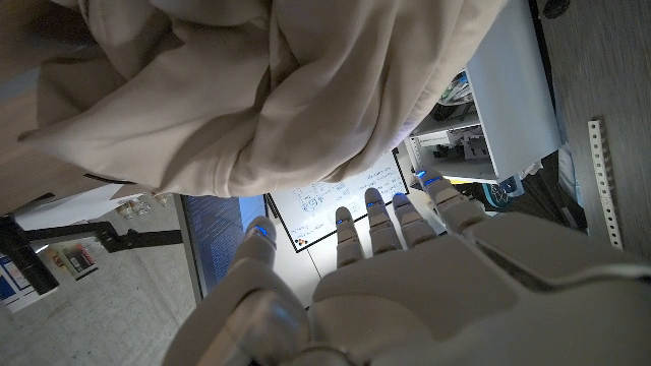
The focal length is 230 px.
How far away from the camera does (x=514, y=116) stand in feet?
4.233

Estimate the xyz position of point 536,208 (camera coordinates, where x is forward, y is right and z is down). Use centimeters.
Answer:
(173.6, 161.8, 10.3)

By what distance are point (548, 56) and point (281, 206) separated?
6.414 ft

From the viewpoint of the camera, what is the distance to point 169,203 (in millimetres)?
1758

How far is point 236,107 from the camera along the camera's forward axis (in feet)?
0.487

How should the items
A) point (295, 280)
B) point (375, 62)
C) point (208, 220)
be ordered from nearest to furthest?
point (375, 62) → point (208, 220) → point (295, 280)

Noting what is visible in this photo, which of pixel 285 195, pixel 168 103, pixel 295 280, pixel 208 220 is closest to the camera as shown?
pixel 168 103

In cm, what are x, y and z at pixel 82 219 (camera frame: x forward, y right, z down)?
(93.2, -100.8, 9.4)

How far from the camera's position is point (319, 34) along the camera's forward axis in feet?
0.331

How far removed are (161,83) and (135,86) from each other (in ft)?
0.050

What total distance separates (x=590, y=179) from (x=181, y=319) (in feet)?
8.635

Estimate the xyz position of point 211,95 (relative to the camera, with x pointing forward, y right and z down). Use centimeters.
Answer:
(13.1, -6.7, -5.3)

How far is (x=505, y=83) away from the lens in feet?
4.094

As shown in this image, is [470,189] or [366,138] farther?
[470,189]

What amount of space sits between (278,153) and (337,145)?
0.133 feet

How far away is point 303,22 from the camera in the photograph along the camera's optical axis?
0.332 feet

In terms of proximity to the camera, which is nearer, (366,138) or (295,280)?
(366,138)

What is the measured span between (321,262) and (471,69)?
196.4 centimetres

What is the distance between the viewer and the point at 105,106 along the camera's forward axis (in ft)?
0.426

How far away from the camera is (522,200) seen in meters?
1.823

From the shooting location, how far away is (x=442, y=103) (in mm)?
1589

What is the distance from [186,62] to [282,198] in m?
1.940

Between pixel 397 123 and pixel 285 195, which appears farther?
pixel 285 195
